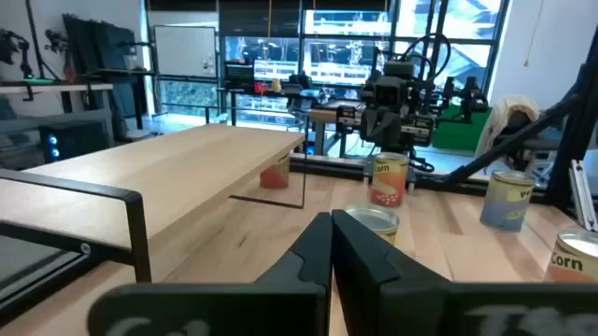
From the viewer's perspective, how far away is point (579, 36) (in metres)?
3.270

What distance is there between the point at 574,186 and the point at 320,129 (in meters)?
1.563

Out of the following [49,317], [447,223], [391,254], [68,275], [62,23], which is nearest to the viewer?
[391,254]

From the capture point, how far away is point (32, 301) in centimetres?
32.4

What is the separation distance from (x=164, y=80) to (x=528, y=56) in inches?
194.79

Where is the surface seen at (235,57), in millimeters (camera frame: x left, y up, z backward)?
(956, 1641, -4362)

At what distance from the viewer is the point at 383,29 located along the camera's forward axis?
12.387 feet

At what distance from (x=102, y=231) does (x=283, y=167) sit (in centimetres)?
49.1

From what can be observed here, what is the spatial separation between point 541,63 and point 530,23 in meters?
0.457

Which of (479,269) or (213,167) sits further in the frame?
(479,269)

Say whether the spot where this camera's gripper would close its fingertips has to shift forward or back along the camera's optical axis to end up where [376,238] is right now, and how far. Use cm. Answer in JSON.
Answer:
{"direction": "back", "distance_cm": 2.8}

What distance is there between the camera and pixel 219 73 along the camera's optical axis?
14.657ft

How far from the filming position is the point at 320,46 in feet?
13.132

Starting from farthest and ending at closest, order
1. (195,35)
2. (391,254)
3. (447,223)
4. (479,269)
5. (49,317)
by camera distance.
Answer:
(195,35)
(447,223)
(479,269)
(49,317)
(391,254)

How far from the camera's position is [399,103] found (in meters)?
0.564

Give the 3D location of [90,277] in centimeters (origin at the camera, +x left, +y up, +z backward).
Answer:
(26.1, -13.2, -36.8)

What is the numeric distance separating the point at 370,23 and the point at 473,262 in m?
3.959

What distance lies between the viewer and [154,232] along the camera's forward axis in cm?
18.9

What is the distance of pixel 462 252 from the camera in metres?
0.466

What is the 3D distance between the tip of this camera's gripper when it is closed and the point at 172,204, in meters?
0.163

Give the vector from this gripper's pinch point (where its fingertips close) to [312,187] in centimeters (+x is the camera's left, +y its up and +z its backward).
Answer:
(-1.4, -1.8, -58.6)

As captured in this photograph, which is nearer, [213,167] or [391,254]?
[391,254]

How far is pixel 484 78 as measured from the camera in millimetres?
3589

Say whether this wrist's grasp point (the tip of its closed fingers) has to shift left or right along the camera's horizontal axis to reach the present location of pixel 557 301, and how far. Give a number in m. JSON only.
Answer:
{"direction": "right", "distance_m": 0.020}

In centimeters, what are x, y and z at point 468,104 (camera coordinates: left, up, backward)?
(-100.6, 40.3, -181.6)

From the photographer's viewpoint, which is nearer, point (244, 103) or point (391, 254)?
point (391, 254)

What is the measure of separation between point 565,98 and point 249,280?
2.331 ft
